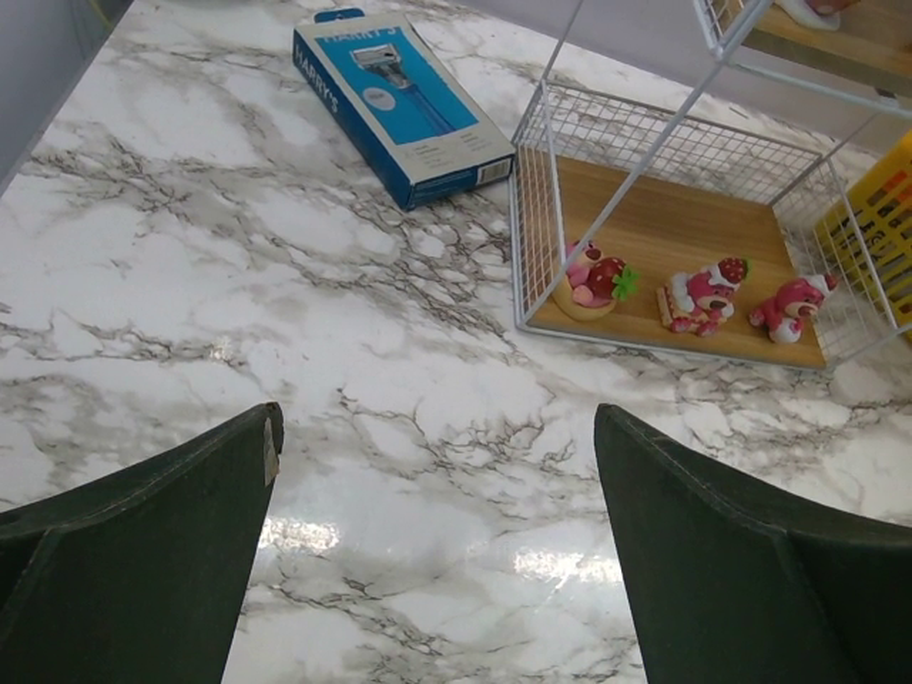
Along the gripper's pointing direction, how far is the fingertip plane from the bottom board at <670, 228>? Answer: about 343 mm
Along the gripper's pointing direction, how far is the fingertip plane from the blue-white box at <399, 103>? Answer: about 385 mm
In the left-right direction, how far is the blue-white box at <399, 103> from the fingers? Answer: left by 45 mm
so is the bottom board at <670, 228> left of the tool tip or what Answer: no
